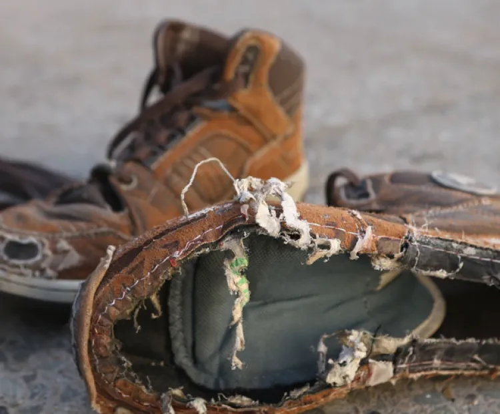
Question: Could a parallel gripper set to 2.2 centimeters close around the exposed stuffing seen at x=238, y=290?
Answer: yes

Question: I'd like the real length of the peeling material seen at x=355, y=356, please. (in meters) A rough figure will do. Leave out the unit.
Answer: 0.05

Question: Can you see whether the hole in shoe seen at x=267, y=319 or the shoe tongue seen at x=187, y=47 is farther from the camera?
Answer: shoe tongue

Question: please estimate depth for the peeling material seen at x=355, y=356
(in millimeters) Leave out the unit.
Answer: 515

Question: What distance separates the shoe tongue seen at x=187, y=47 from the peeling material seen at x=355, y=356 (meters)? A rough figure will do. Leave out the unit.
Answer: 0.30

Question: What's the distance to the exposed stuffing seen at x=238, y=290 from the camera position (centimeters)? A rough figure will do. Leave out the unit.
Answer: 48

